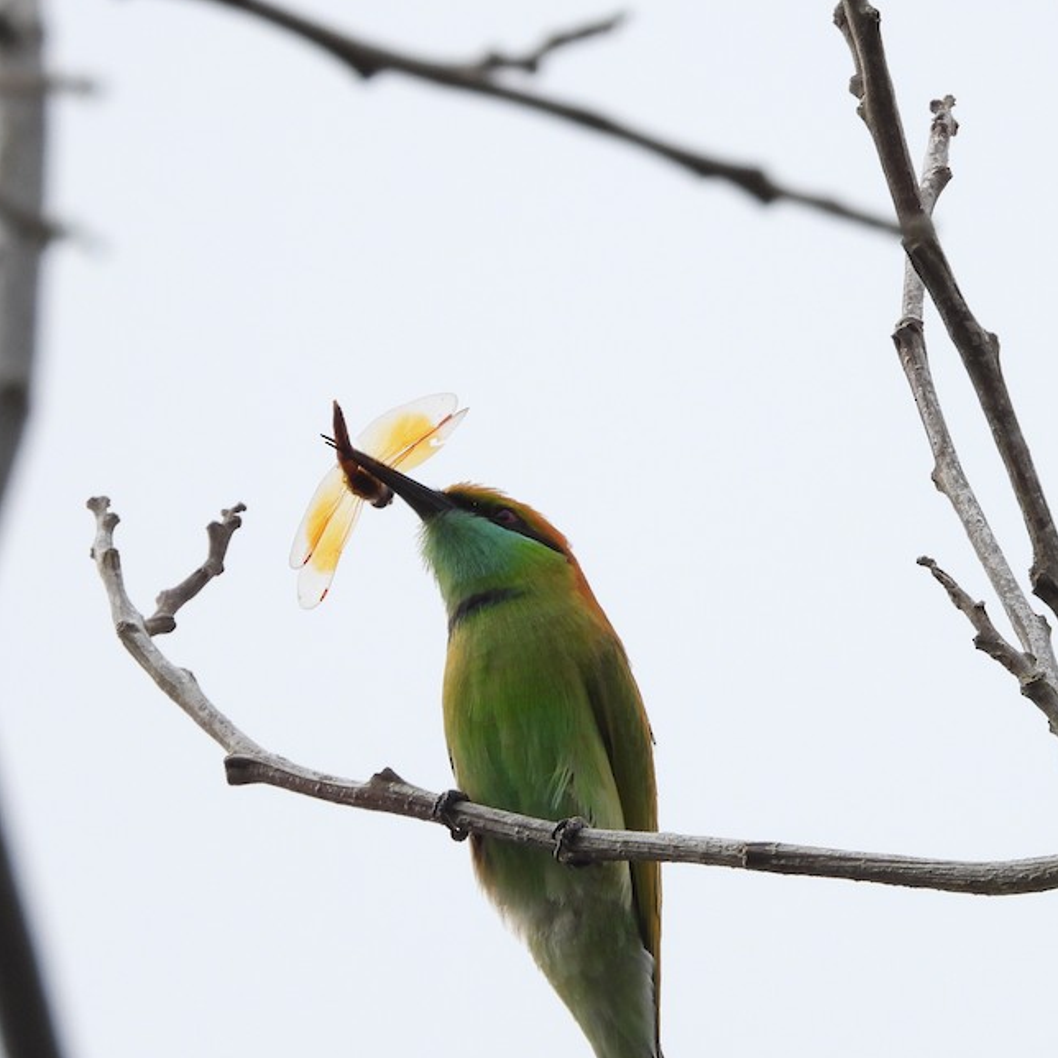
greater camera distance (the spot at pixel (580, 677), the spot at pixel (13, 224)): The spot at pixel (580, 677)
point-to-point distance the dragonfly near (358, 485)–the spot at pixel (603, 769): 7.7 cm
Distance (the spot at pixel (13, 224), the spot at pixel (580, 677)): 34.6 cm
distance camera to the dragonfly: 57.5 cm
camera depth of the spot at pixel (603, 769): 60.0 cm
